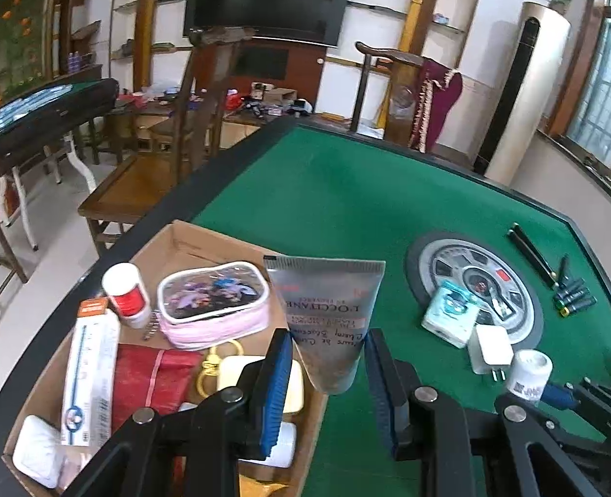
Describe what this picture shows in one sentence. A robot gripper is at work over a green-topped table with a cardboard box of assorted small items on the left, a few loose objects on the right, and chairs and a television in the room behind.
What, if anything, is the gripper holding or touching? It is holding a grey tube with printed text on it.
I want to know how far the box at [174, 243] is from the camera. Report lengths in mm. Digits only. 317
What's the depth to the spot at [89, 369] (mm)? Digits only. 160
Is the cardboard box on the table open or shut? The cardboard box is open.
